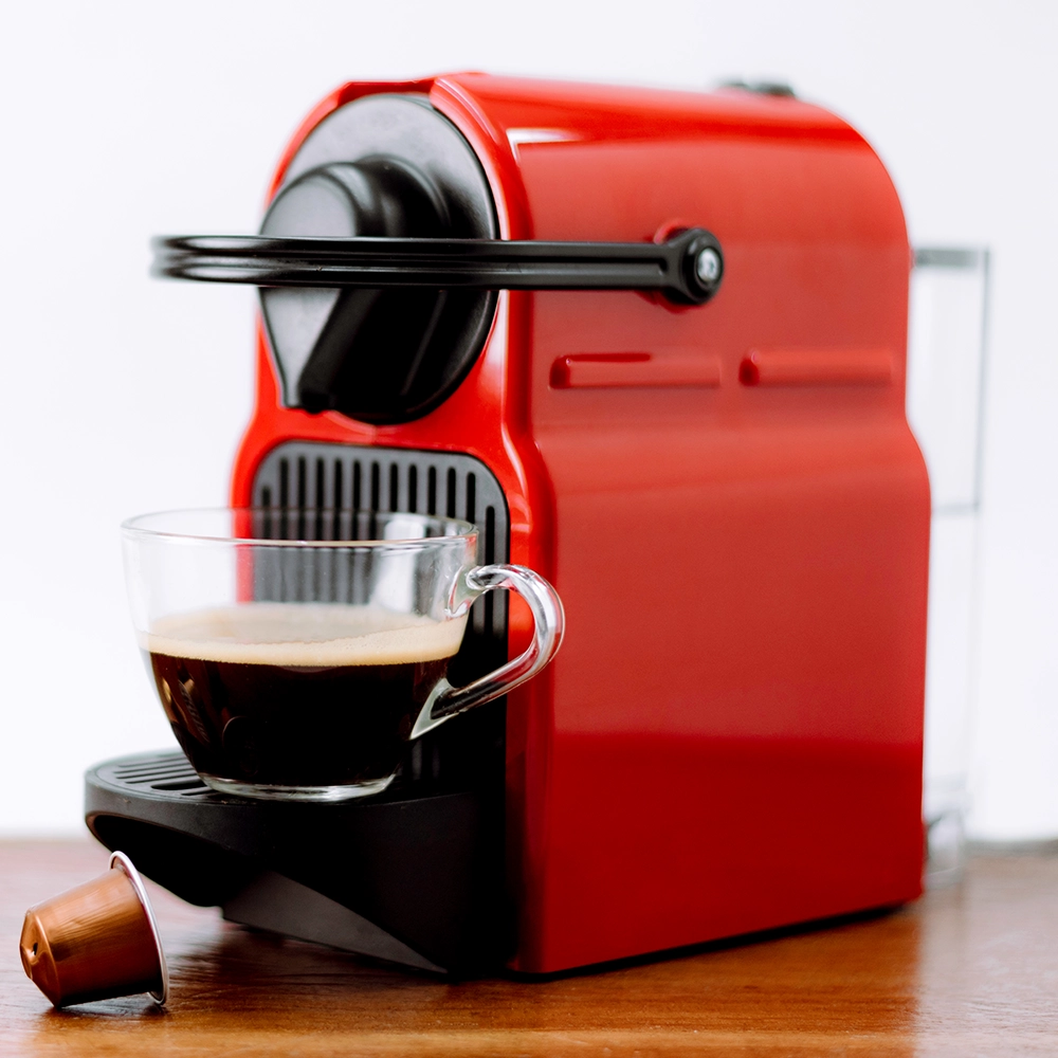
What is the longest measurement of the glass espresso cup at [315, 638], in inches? 4.0 inches.
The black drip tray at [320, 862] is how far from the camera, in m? 0.662 meters.
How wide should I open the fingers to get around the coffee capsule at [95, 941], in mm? 33 millimeters.
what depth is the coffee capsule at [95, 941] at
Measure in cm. 65.3 centimeters.
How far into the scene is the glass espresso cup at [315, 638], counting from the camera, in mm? 667 millimeters.
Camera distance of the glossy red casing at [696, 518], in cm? 70.8 centimeters.
